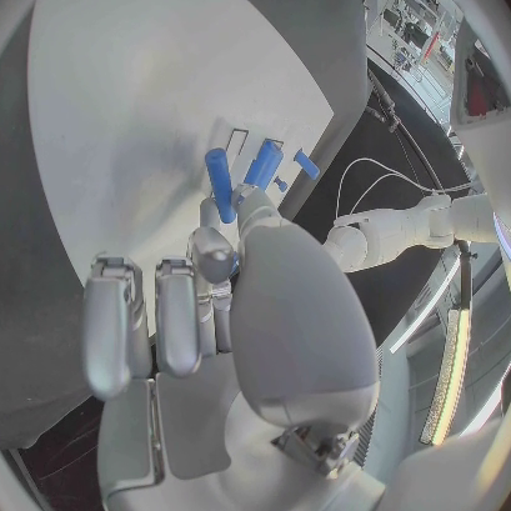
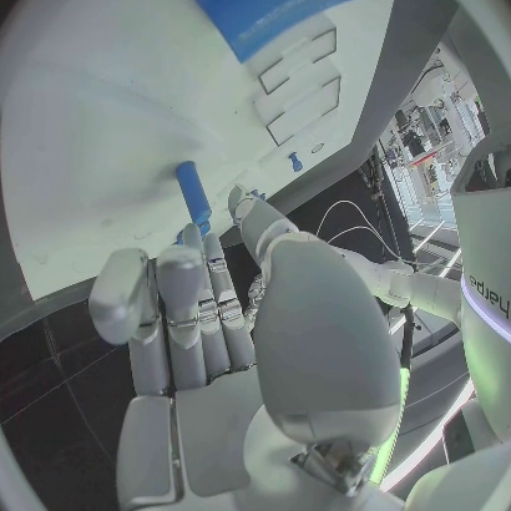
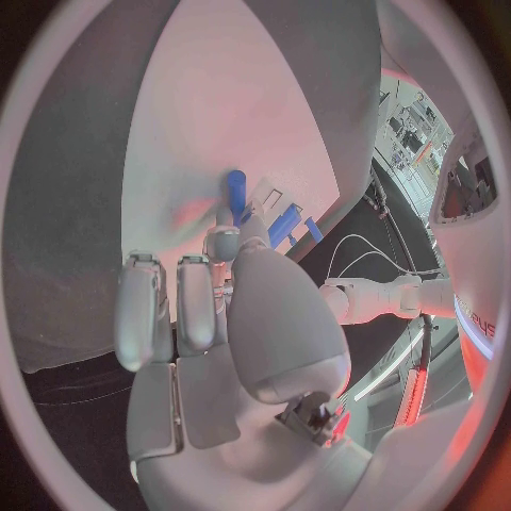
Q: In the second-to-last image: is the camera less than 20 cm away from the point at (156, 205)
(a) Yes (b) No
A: a
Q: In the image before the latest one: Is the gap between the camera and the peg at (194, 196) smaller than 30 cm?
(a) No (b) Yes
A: b
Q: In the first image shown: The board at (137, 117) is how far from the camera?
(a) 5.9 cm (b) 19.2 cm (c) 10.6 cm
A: a
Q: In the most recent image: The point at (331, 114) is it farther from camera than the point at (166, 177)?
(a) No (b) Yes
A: b
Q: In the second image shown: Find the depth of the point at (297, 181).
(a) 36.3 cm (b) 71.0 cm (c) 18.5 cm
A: a
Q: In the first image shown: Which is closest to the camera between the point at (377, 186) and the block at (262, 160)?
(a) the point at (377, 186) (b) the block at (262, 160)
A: b
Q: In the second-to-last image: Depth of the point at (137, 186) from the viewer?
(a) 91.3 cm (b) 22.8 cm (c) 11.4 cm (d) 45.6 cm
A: c
